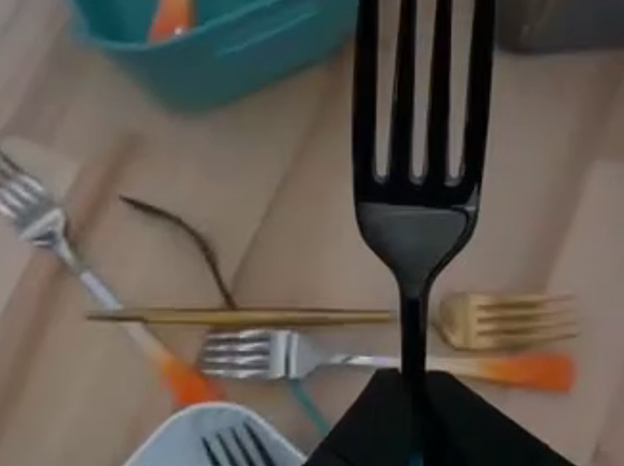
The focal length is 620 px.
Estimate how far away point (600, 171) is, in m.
0.31
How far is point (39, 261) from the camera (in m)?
0.29
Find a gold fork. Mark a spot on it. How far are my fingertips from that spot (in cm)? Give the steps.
Where the fingertips would meet: pixel (420, 404), depth ≈ 11.0 cm
Gold fork: pixel (484, 321), depth ≈ 29.3 cm
Forward = object depth - fingertip depth = 29.3 - 11.0 = 18.3 cm
Right of the fingertips ≈ 4.7 cm
Down from the fingertips ≈ -0.7 cm
Distance = √(forward² + right² + down²) = √(18.3² + 4.7² + (-0.7)²) = 18.9 cm
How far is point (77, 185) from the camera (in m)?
0.30
